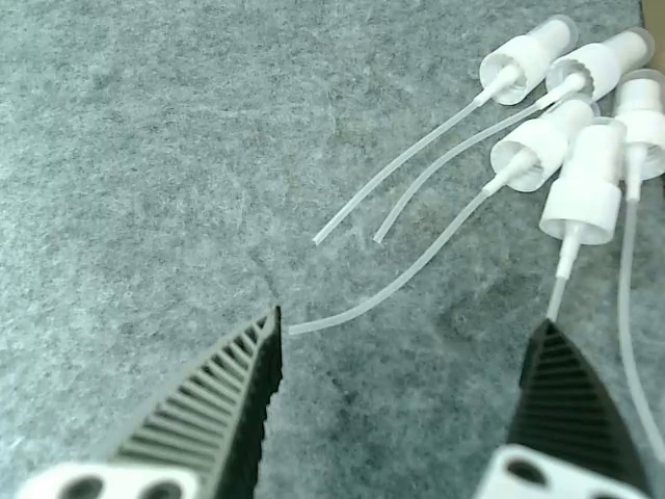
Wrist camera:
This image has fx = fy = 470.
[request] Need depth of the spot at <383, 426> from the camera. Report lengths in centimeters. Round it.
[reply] 15
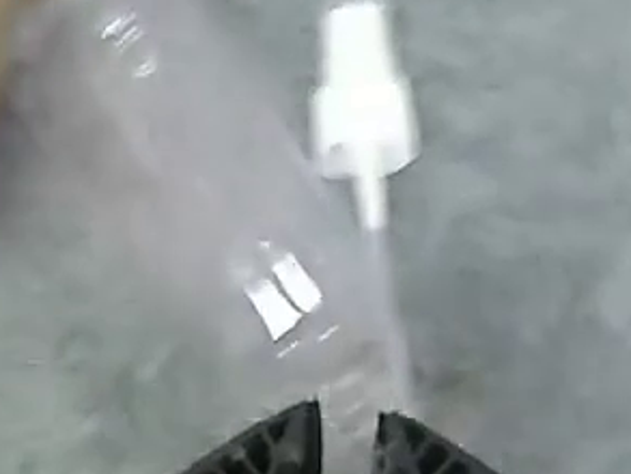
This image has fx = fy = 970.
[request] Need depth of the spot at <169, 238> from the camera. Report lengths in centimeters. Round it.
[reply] 22
